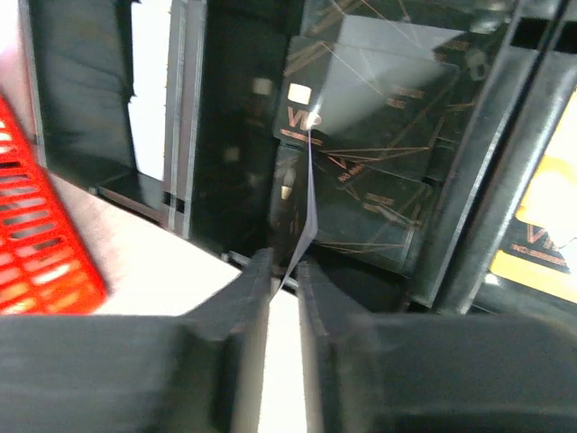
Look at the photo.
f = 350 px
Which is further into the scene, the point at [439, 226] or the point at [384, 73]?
The point at [384, 73].
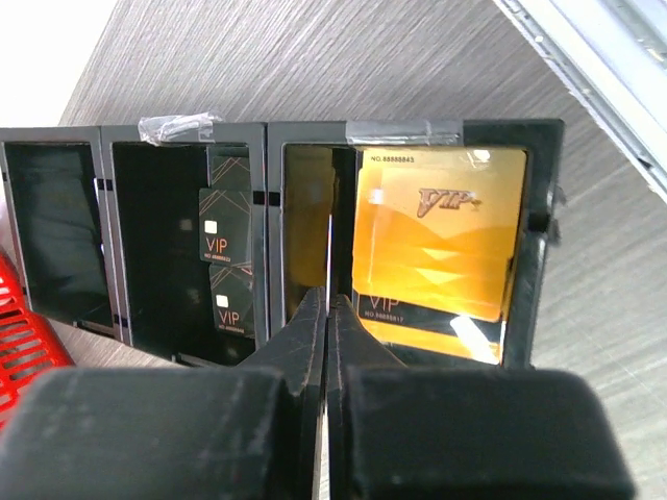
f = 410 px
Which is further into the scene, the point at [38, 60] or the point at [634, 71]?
The point at [38, 60].
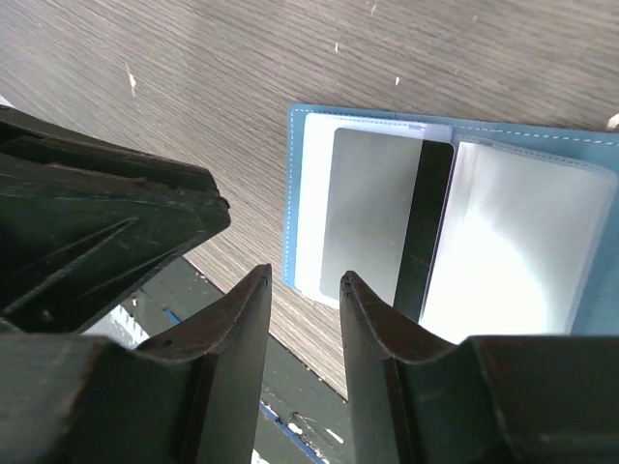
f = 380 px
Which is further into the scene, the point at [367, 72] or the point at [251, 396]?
The point at [367, 72].
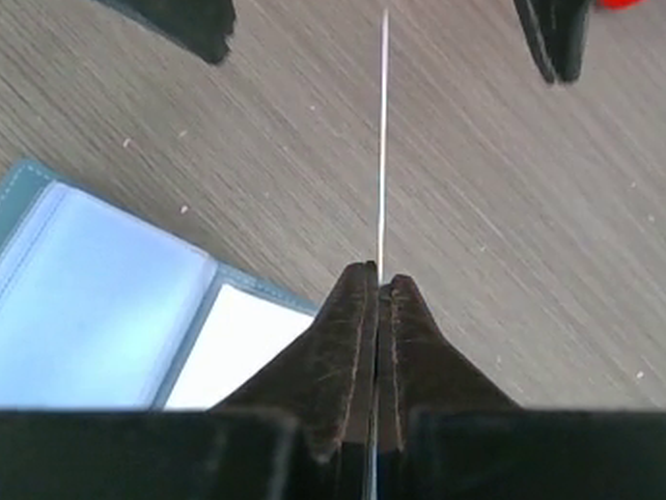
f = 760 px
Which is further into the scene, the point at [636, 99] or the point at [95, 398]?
The point at [636, 99].
